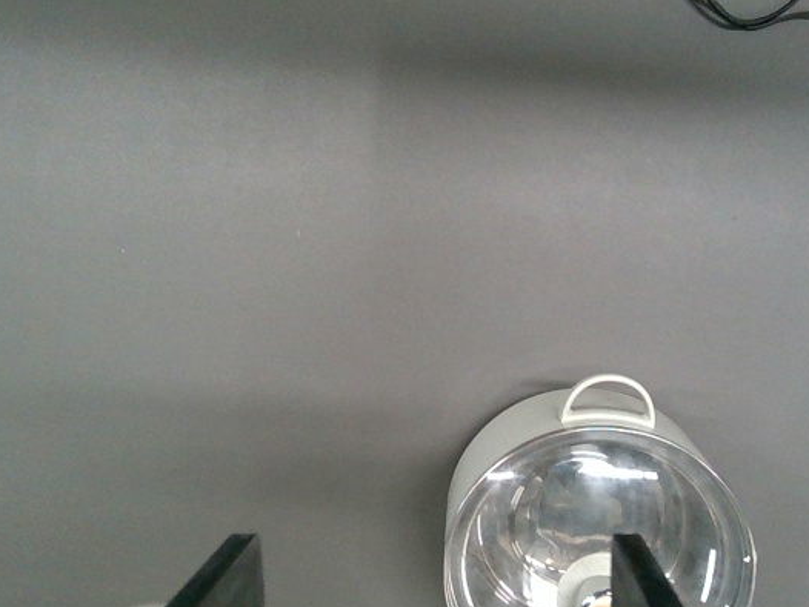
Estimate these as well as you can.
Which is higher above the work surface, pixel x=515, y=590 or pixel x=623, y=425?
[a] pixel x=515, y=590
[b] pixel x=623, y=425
b
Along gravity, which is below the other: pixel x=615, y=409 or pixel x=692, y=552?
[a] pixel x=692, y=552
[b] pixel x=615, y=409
a
